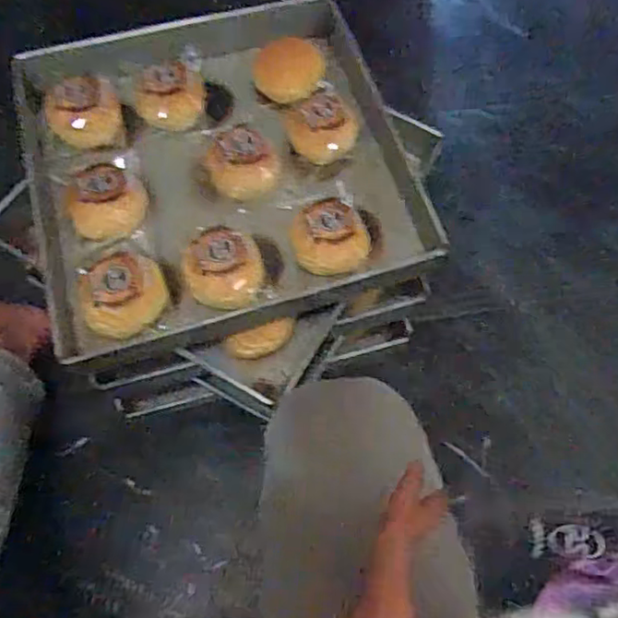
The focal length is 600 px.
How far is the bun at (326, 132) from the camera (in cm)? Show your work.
Edges: (291, 148), (353, 110)
Real size ≈ 8.9 cm
Size in pixels = √((353 − 291)² + (148 − 110)²) = 73 px
Depth = focal length × real size / size in pixels = 600 × 8.9 / 73 = 73.2 cm
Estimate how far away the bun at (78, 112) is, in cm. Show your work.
Edges: (43, 113), (123, 113)
Real size ≈ 9.7 cm
Size in pixels = 123 − 43 = 80 px
Depth = focal length × real size / size in pixels = 600 × 9.7 / 80 = 72.8 cm
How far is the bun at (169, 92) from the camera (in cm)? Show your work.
Edges: (134, 96), (206, 96)
Real size ≈ 8.8 cm
Size in pixels = 206 − 134 = 72 px
Depth = focal length × real size / size in pixels = 600 × 8.8 / 72 = 73.3 cm
